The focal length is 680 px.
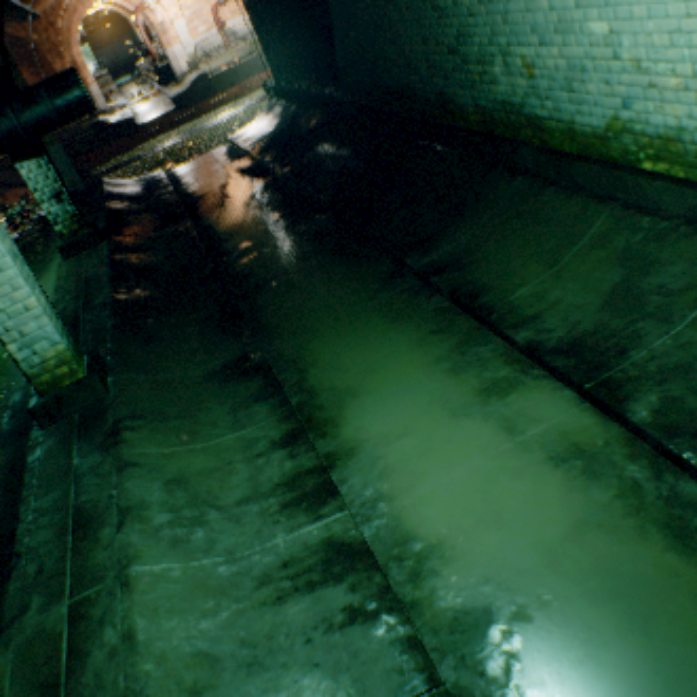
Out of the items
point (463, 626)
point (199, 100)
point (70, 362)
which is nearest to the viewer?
point (463, 626)

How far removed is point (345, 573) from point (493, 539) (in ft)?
2.71

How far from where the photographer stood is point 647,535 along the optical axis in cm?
356

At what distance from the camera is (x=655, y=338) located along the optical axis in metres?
4.48

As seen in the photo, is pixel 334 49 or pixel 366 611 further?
pixel 334 49

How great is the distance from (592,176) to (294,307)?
3021mm

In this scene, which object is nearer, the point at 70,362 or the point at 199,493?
the point at 199,493

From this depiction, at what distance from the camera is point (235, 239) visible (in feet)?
30.8

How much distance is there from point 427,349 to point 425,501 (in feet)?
5.36

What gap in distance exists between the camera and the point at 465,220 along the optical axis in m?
6.80

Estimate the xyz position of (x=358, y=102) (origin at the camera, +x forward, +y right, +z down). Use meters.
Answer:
(10.40, 0.10, -3.83)

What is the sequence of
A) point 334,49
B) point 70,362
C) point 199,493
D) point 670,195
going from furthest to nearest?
point 334,49 → point 70,362 → point 670,195 → point 199,493

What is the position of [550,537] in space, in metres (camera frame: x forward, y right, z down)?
(3.72, 1.03, 0.99)

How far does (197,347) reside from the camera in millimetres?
6578

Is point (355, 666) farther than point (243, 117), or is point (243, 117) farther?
point (243, 117)

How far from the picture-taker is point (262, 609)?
366cm

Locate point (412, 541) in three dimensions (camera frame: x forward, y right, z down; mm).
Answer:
(3985, 344, 1101)

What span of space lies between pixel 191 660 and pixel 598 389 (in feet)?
9.26

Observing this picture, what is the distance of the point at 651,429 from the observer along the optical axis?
13.0 ft

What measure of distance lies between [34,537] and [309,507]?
186 centimetres

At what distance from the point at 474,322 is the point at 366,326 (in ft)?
3.31

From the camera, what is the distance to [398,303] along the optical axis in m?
6.33

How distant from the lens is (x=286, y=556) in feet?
13.0
